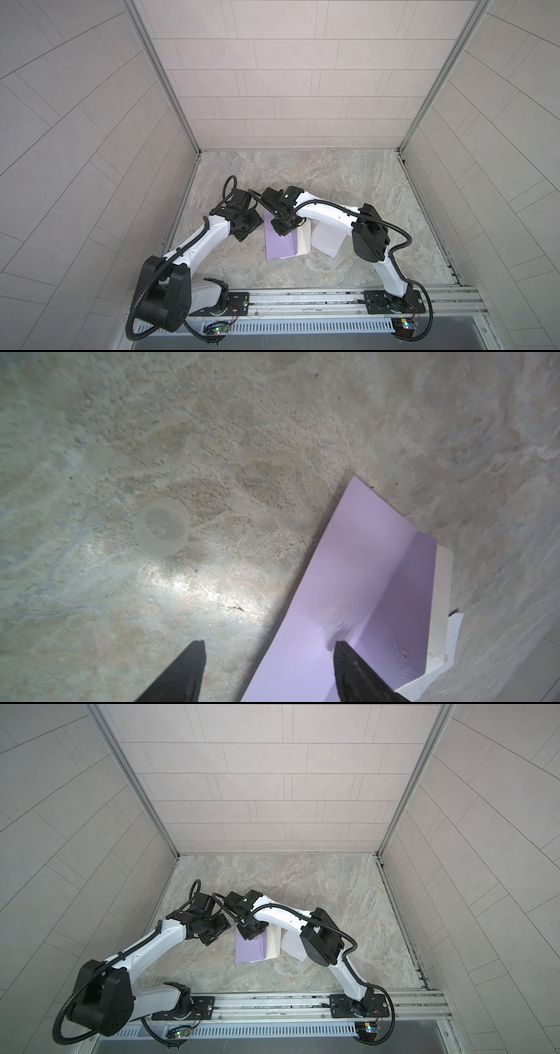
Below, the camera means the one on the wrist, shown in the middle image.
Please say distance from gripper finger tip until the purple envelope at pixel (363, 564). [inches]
Around 5.2 inches to the purple envelope at pixel (363, 564).

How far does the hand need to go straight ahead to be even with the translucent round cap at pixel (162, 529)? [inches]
Roughly 2.0 inches ahead of the tips.

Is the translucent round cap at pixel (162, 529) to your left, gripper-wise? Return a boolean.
true

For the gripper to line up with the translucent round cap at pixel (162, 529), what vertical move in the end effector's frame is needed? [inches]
1.5 inches up in the wrist view.

